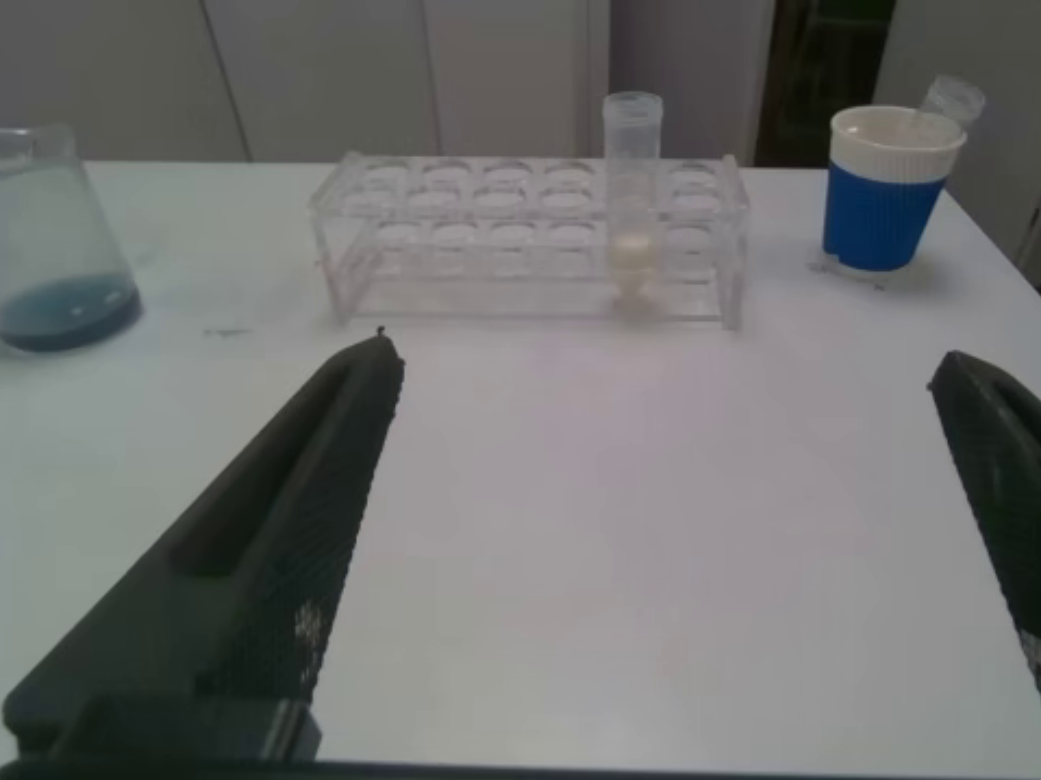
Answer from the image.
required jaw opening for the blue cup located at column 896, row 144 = 63 mm
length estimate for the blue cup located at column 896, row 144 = 105 mm
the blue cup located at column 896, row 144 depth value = 434 mm
